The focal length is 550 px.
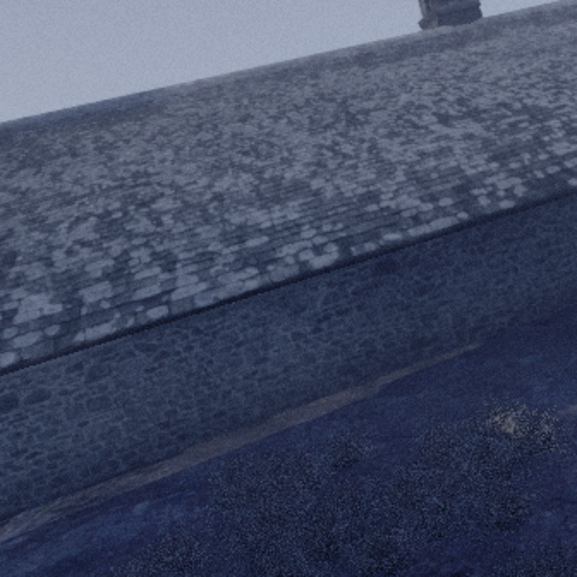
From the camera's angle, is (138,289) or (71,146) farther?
(71,146)

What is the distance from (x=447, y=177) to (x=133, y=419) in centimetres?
938

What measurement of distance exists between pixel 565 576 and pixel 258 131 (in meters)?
13.1

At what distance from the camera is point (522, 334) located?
12772mm

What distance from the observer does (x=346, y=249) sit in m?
12.5

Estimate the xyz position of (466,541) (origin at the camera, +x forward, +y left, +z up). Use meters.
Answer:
(6.69, -2.14, -2.98)

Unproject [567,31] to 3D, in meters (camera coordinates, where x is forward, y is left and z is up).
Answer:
(18.56, -10.12, 9.30)

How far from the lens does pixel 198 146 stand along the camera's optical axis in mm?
15383

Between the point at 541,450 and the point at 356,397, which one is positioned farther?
the point at 356,397

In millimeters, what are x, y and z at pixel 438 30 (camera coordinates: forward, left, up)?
(18859, -5472, 9383)

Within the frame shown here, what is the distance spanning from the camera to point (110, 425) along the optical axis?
1197cm

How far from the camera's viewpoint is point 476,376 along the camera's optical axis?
1121 cm

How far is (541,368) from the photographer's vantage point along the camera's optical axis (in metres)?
10.6

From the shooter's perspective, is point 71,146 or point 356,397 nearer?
point 356,397

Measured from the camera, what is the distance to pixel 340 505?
25.0 ft

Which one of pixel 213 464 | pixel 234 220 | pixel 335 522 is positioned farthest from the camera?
pixel 234 220

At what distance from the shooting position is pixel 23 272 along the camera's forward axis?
12885 mm

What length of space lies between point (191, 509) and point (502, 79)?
595 inches

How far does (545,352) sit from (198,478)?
7375 millimetres

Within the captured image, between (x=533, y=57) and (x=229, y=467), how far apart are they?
52.9 ft

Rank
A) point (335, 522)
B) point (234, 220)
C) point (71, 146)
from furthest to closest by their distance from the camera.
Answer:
point (71, 146) > point (234, 220) > point (335, 522)

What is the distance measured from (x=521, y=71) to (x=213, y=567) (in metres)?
16.6

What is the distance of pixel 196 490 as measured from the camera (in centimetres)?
1021
